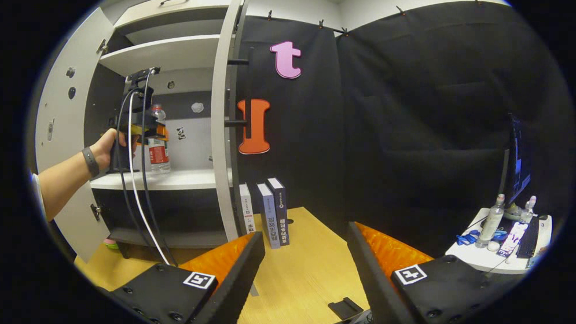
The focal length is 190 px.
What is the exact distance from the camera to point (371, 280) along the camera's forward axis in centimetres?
7.3

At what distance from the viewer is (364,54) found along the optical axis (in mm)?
876

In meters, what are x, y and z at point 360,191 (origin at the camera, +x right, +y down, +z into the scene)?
(0.420, 0.199, 1.013)

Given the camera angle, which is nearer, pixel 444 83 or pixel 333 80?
pixel 444 83

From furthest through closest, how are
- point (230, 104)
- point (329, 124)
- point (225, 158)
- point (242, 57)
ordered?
point (329, 124) → point (242, 57) → point (230, 104) → point (225, 158)

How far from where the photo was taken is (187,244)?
49.3 cm

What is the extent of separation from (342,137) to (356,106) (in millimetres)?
232

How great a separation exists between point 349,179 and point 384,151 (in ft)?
0.954

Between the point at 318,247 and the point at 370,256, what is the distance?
697 mm

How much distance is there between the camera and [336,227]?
3.788 feet

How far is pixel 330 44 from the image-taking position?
93.8 centimetres

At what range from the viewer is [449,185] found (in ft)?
2.010

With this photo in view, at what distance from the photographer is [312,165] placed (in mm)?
1032

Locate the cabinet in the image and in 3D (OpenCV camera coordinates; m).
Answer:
(172, 48), at (-0.371, -0.386, 0.385)

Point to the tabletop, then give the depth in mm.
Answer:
[305, 280], 500 mm

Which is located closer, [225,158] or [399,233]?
[225,158]

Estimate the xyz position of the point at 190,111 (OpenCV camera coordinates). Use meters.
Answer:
(-0.380, -0.211, 0.618)

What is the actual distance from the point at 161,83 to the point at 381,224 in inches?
53.27

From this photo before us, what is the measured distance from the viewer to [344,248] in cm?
66.6
